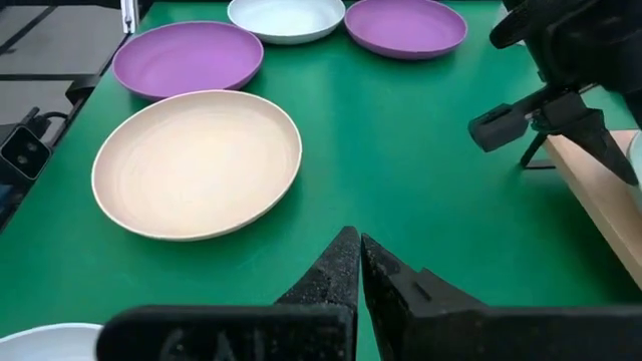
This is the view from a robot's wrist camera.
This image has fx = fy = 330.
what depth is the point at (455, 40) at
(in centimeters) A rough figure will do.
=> 50 centimeters.
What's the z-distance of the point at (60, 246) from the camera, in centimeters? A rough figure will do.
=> 29 centimeters.
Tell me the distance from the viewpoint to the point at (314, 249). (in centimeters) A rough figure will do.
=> 29 centimeters.
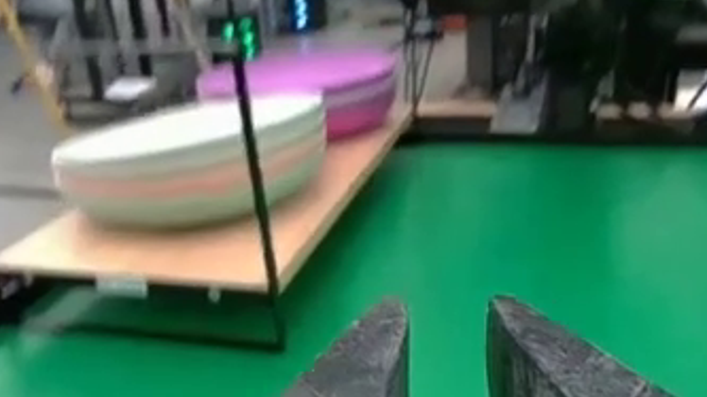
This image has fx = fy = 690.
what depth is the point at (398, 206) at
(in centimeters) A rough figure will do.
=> 59 centimeters.
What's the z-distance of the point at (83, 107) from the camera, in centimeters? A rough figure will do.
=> 375 centimeters.
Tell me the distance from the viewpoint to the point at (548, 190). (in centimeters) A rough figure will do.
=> 60 centimeters.
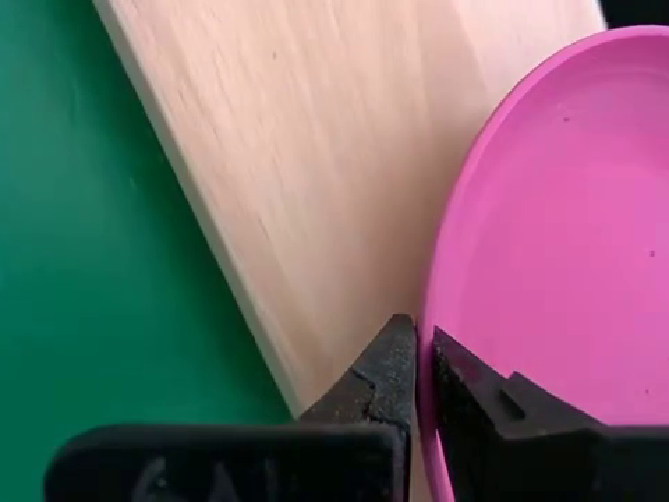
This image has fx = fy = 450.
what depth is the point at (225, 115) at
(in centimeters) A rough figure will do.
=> 11 centimeters.
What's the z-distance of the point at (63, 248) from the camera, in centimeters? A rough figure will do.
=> 13 centimeters.
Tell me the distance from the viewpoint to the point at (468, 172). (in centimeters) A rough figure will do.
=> 11 centimeters.
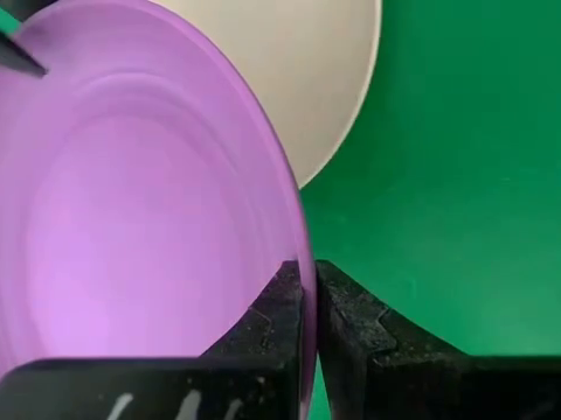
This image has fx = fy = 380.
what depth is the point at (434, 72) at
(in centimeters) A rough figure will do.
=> 18 centimeters.
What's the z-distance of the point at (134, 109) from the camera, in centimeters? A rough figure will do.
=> 15 centimeters.
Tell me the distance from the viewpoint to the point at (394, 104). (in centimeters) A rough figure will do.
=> 19 centimeters.
